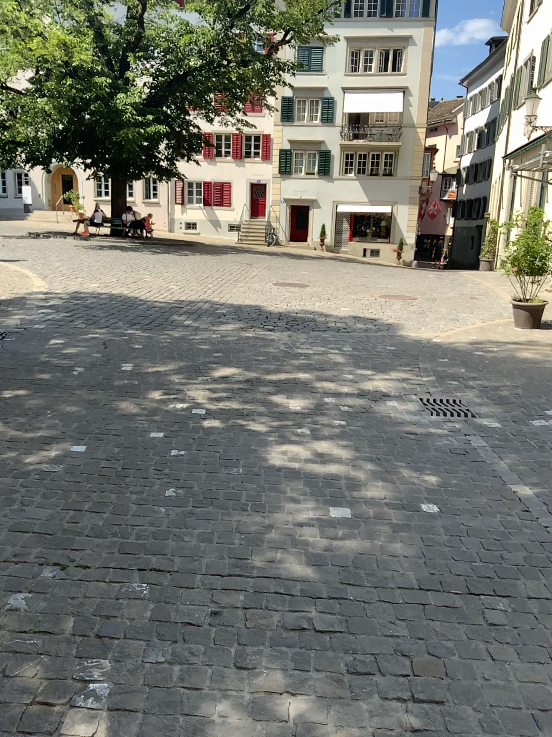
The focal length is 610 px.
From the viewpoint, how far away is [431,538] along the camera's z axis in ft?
9.39

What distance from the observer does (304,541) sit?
276 centimetres

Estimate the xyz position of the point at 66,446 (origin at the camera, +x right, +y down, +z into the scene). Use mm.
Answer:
(-1260, 477, 3666)

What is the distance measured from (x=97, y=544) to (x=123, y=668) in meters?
0.78

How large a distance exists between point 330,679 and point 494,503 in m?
1.70

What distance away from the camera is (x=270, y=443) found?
13.1 ft

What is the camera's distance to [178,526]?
281cm

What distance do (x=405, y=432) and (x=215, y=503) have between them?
5.95ft

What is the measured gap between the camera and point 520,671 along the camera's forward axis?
2025 mm

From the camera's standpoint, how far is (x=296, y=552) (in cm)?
266

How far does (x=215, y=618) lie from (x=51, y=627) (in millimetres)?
554

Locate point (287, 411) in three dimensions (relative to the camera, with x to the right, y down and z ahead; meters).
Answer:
(0.08, 0.35, 4.69)

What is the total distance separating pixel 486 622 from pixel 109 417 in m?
2.82

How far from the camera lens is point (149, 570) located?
2.45 m

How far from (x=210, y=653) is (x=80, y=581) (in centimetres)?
64

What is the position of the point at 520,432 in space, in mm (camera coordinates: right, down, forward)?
(1772, 477, 4473)

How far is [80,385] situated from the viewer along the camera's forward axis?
489 centimetres

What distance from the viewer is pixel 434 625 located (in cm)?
222
